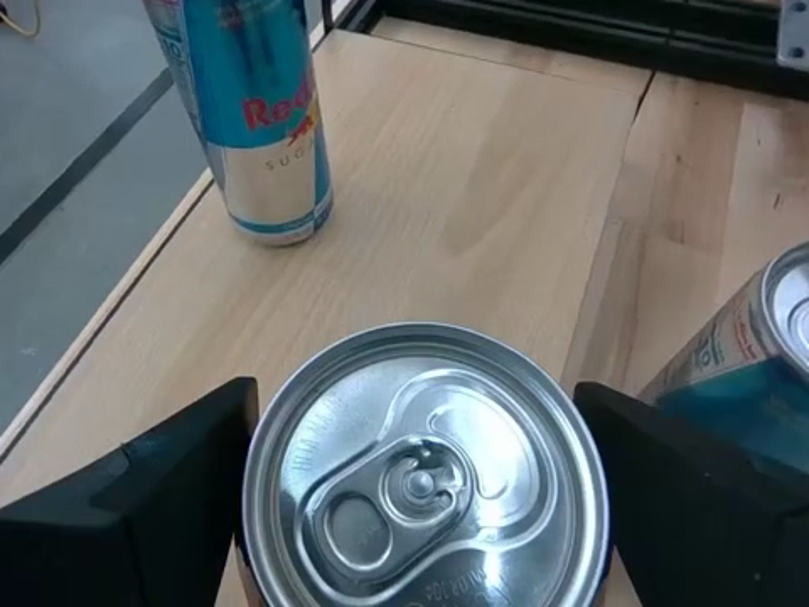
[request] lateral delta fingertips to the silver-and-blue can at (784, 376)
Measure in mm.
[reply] Right by 95 mm.
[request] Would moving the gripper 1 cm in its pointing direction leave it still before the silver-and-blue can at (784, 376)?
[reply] Yes.
